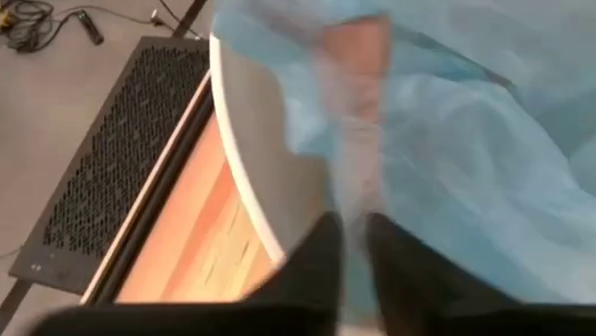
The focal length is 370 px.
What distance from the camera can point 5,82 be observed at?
194.1 centimetres

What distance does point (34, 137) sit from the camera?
1722mm

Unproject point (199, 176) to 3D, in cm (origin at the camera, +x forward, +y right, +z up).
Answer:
(49.3, -12.7, -1.1)

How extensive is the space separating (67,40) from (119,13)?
0.295 metres

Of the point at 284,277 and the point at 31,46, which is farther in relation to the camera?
the point at 31,46

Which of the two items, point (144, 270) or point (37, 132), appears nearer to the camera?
point (144, 270)

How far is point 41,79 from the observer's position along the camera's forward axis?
74.82 inches

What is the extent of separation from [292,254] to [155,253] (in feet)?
1.393

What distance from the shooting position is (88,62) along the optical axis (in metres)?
1.883

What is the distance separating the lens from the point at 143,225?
46.4 centimetres

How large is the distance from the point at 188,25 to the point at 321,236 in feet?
6.490

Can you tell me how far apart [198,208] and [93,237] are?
0.365 metres

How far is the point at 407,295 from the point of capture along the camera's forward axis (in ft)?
0.230

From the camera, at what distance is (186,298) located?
1.386 feet

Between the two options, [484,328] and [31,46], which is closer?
[484,328]

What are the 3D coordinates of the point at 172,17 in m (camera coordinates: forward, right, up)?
(1.908, -0.626, 0.758)

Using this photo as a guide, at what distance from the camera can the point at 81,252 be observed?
2.321ft

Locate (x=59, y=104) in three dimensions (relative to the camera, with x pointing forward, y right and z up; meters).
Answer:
(1.785, -1.097, 0.294)

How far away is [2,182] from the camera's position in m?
1.639

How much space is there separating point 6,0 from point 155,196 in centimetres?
252.5

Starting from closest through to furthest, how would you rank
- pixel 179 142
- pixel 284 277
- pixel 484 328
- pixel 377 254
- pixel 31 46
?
pixel 484 328, pixel 284 277, pixel 377 254, pixel 179 142, pixel 31 46

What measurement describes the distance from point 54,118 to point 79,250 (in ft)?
4.308

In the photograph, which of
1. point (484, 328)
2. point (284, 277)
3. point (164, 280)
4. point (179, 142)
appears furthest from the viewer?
point (179, 142)
